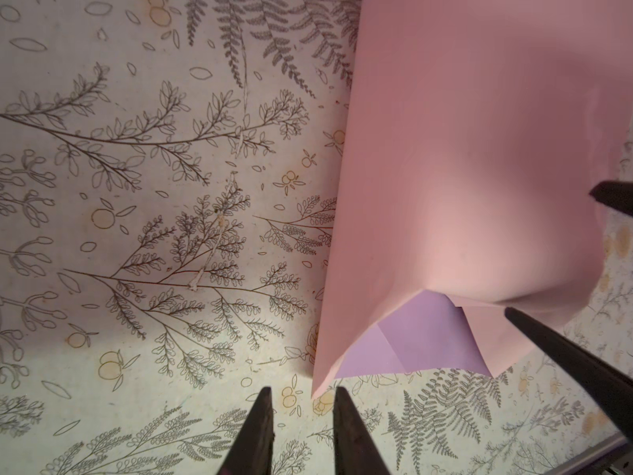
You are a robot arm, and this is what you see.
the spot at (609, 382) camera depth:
9.7 cm
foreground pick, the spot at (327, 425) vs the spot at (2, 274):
the spot at (2, 274)
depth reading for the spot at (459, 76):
11.3 cm
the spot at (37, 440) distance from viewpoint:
11.3 cm
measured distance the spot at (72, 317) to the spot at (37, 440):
5.6 cm
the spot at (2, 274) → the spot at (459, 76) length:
20.6 cm
